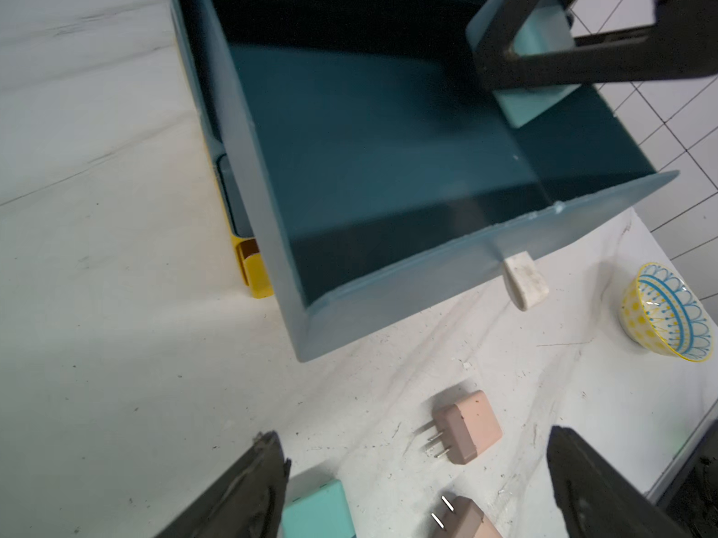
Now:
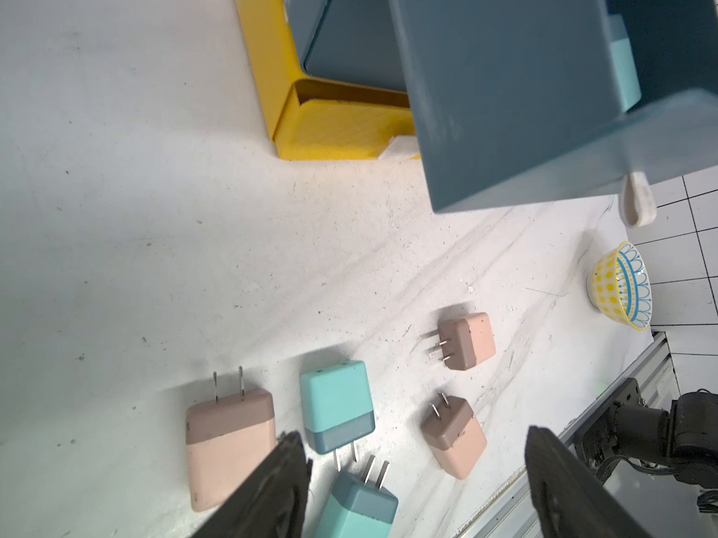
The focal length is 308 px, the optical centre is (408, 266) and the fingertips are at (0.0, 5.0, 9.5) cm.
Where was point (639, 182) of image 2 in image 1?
[516, 264]
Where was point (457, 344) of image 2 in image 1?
[451, 435]
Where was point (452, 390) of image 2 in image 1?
[461, 488]
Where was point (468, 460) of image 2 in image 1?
out of view
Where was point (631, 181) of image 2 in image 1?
[507, 267]
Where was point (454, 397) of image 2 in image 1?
[461, 498]
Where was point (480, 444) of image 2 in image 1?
out of view
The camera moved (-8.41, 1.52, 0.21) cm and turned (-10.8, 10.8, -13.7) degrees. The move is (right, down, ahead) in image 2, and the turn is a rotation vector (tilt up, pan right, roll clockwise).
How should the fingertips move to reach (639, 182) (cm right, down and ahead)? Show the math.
In image 1: (516, 264)
Lens distortion: small
With the camera's turn undone = (516, 264) rotated by (10.8, -10.8, 13.7) degrees = (460, 225)
Disparity in x = 460 − 639 = -179 px
Pixels from centre = 460 − 408 = 52 px
Depth = (focal length × move right − pixels from centre × move ahead) ÷ disparity = (308 × (-8.41) − 52 × 0.21) ÷ (-179) = (-2590.28 − 10.92) ÷ (-179) = -2601.2 ÷ (-179) = 14.5 cm
Right of the camera ≈ 10.9 cm
Down from the camera ≈ -3.8 cm
From the fingertips = (right, down, depth) − fingertips = (10.9, -3.8, 14.5) − (0.0, 5.0, 9.5) = (10.9, -8.8, 5.0) cm
Between the fingers? no
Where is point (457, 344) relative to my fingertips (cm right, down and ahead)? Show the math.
In image 1: (451, 435)
Lens distortion: small
With the camera's turn undone = (451, 435) rotated by (10.8, -10.8, 13.7) degrees = (360, 365)
Disparity in x = 360 − 457 = -97 px
Pixels from centre = 360 − 408 = -48 px
Depth = (focal length × move right − pixels from centre × move ahead) ÷ disparity = (308 × (-8.41) − (-48) × 0.21) ÷ (-97) = (-2590.28 − (-10.08)) ÷ (-97) = -2580.2 ÷ (-97) = 26.6 cm
Right of the camera ≈ 4.2 cm
Down from the camera ≈ 6.3 cm
From the fingertips = (right, down, depth) − fingertips = (4.2, 6.3, 26.6) − (0.0, 5.0, 9.5) = (4.2, 1.3, 17.1) cm
Between the fingers? no
